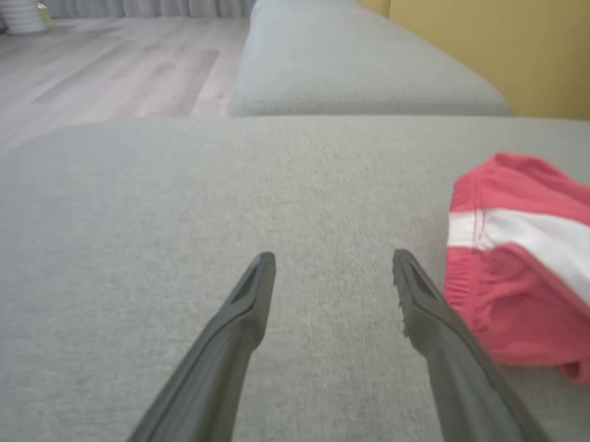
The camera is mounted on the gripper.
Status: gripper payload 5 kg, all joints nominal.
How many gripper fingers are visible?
There are two gripper fingers visible.

Taking 200 centimetres as the threshold, is the point at (x=334, y=34) beyond it from the camera? Reply YES or NO.
NO.

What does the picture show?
Two dark gripper fingers reach over a grey cushioned surface, with a piece of red and white fabric lying on the right.

Quick check: how far is the point at (x=479, y=203) from the folded garment at (x=522, y=318)? Answer in centimeters. Round it. Don't use digits.
Six centimetres.

Which of these two is further from the camera: the folded garment at (x=522, y=318), the point at (x=479, y=203)?
The point at (x=479, y=203).

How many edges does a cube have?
Twelve edges

Determine whether the point at (x=206, y=91) or the point at (x=522, y=123) is closer to the camera.
The point at (x=522, y=123).

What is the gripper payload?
The gripper payload is 5 kg.

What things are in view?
In view are a gripper, a folded cloth item, an upholstered surface, a yellow surface behind it, a wood-look floor and a white ribbed object.

